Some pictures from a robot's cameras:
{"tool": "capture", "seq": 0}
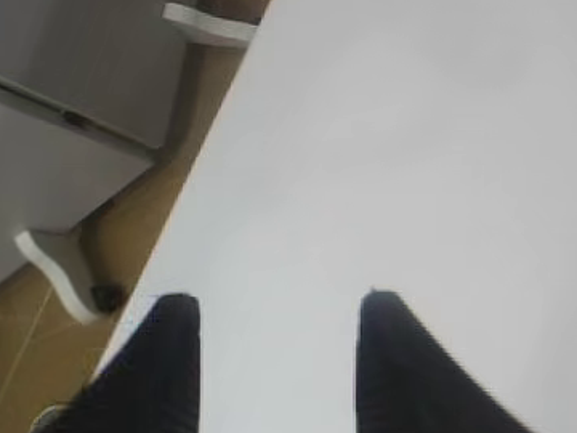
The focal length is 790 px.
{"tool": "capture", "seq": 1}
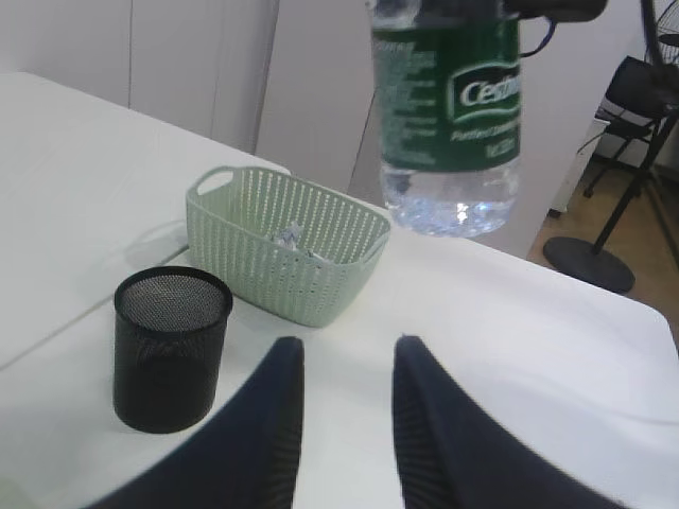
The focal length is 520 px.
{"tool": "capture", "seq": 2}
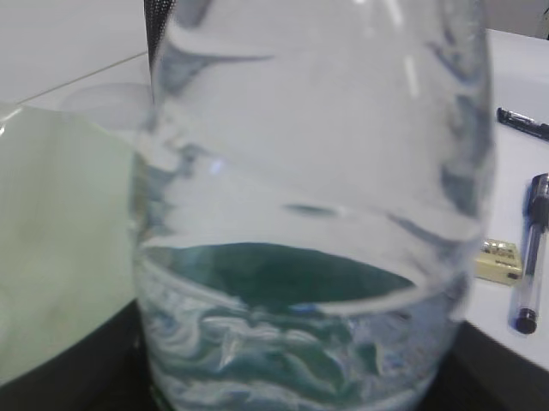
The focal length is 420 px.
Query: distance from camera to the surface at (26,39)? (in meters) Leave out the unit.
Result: 0.473
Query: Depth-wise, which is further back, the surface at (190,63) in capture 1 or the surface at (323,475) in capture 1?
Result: surface at (190,63) in capture 1
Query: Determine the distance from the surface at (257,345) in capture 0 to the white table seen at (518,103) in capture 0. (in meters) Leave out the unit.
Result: 0.160
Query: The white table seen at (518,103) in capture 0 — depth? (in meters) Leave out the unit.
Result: 0.343
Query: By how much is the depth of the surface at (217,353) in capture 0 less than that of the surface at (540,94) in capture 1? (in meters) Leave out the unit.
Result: 1.452
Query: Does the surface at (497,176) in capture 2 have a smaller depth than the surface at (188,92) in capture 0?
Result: yes
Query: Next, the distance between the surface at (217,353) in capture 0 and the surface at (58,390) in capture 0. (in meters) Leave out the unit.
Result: 0.840
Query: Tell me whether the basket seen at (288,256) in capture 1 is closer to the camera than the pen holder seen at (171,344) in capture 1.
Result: no
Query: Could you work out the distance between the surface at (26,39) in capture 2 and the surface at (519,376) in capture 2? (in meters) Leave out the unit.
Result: 0.550
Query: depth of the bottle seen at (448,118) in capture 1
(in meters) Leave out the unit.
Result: 0.200
